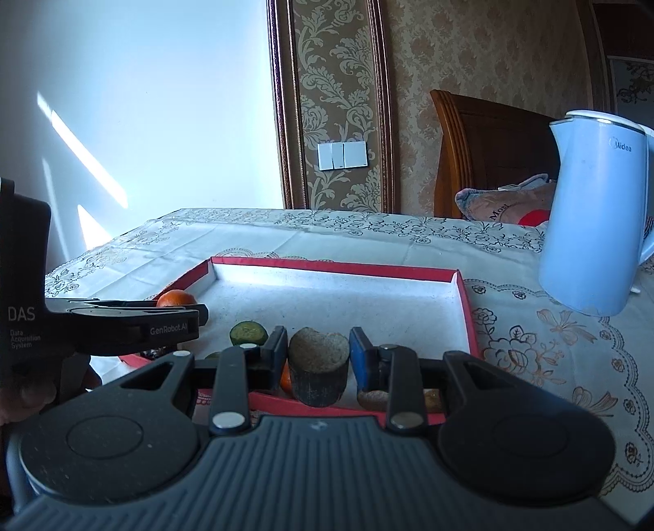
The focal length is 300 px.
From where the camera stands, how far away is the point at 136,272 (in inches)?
18.11

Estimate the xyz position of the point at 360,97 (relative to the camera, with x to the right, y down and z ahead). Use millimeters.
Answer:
(147, -553, 934)

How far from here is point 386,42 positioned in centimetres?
89.1

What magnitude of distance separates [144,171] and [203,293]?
2.420ft

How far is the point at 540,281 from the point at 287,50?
92.1 centimetres

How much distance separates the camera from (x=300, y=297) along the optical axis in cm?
34.9

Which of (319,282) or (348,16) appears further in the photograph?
(348,16)

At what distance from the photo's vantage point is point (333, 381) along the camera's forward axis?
122 millimetres

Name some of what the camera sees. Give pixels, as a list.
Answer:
- white-blue kettle [594,228]

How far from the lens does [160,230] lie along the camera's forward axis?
0.665 meters

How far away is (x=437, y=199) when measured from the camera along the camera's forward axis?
3.877 ft

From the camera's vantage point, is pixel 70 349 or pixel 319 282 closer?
pixel 70 349

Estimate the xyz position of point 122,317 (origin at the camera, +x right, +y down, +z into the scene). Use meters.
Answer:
(-0.097, 0.030, 0.128)

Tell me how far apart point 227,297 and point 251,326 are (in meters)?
0.115

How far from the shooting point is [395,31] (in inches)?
36.16

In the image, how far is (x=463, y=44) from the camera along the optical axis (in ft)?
3.328

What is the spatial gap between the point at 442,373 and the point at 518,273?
36.8cm

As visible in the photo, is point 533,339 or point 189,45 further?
point 189,45
